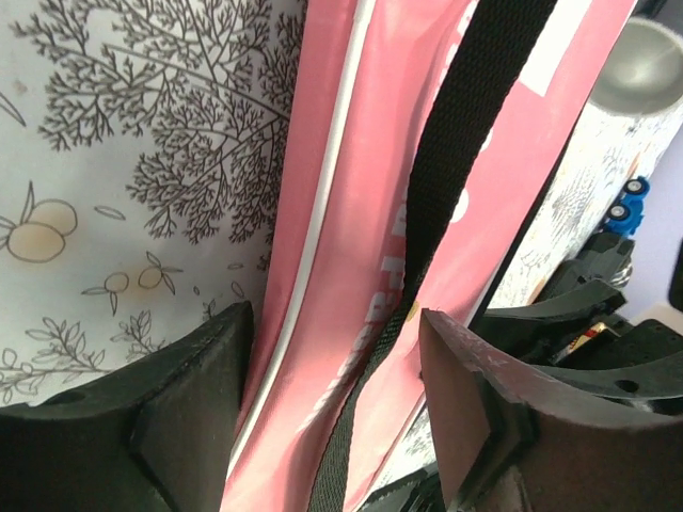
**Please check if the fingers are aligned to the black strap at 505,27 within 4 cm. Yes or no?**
no

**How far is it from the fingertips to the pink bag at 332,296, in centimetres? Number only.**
1.9

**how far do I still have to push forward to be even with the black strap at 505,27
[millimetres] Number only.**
40

